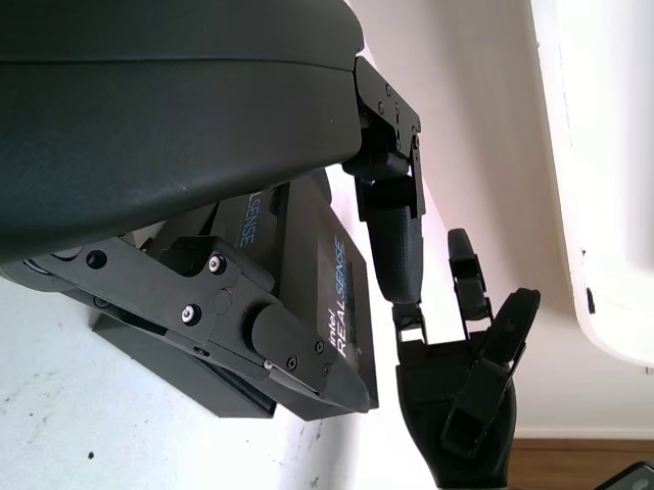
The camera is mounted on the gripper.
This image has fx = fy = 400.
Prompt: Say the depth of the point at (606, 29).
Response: Somewhere near 519 millimetres.

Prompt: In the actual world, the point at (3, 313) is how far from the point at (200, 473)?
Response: I'd say 132 millimetres.

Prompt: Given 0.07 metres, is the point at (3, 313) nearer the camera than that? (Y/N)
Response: N

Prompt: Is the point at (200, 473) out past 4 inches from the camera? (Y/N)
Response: Y

